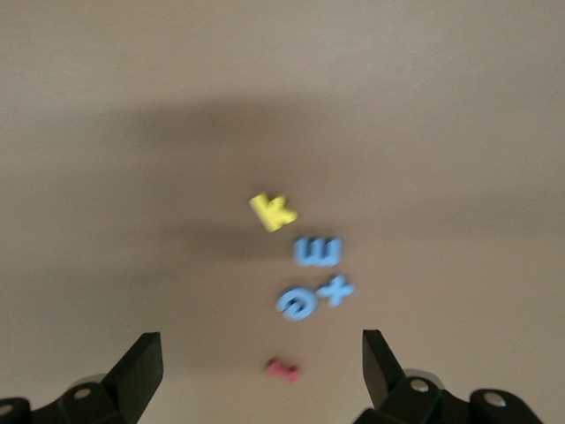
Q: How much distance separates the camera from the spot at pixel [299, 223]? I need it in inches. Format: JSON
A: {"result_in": 11.3}
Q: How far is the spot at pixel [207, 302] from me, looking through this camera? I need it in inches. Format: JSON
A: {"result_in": 12.6}
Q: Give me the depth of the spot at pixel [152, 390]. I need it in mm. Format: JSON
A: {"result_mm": 135}
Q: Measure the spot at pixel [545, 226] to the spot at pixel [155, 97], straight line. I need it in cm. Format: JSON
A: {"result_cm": 32.8}
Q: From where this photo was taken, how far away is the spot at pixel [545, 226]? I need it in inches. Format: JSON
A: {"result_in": 11.0}
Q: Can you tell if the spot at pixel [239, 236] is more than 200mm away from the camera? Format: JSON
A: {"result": true}
